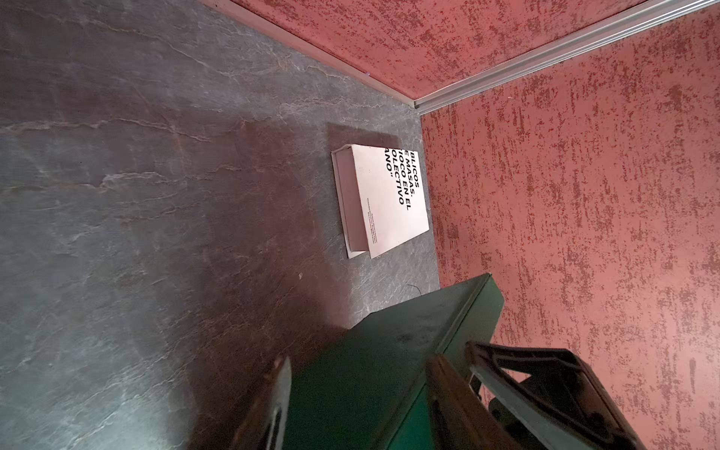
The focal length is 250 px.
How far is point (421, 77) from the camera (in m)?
0.57
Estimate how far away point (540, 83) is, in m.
0.55
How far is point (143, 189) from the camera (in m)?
0.20
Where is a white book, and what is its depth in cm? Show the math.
Pixel: (378, 180)
Endpoints: (374, 147), (388, 249)
Size in the image = sqrt((388 - 374)**2 + (249 - 147)**2) = 103 px
Actual size ~ 15.4 cm
Distance = focal length * actual size / size in the image = 250 * 15.4 / 103 = 37.4 cm
